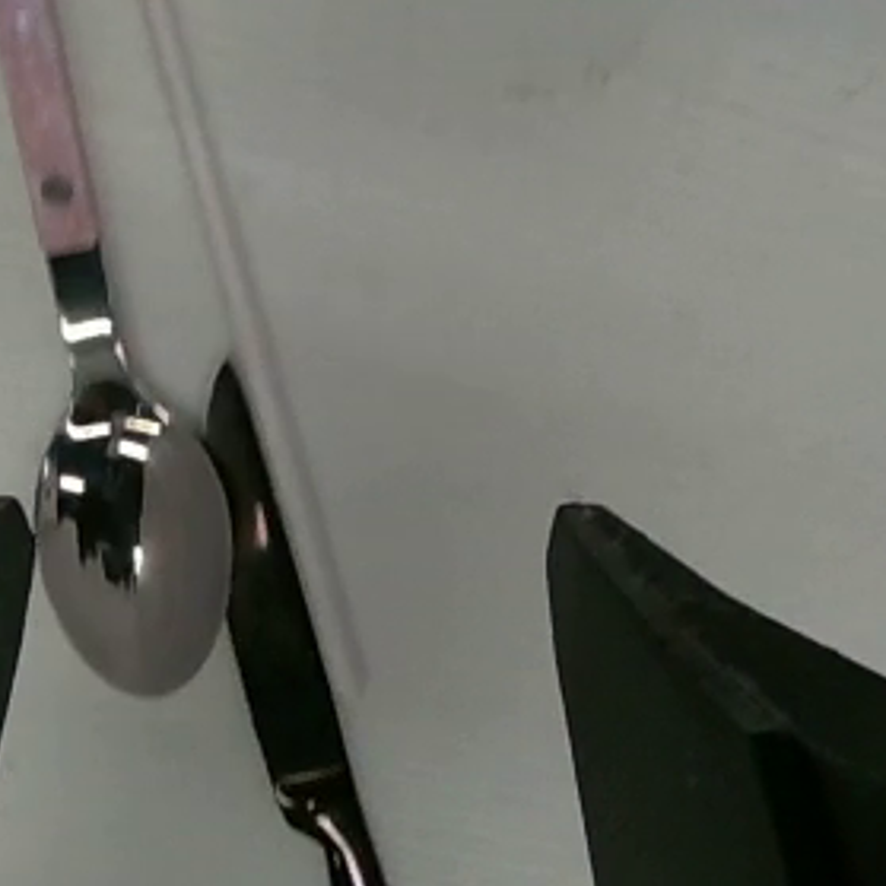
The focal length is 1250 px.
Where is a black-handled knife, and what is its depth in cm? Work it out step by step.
Pixel: (284, 674)
Edge pixels: (267, 761), (340, 739)
Apparent span = sqrt((340 - 267)^2 + (761 - 739)^2) = 76 px
Physical span ≈ 1.8 cm
Distance = focal length * physical span / apparent span = 1250 * 1.8 / 76 = 29.6 cm
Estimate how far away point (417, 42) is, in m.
0.251
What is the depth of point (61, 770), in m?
0.296
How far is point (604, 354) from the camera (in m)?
0.274
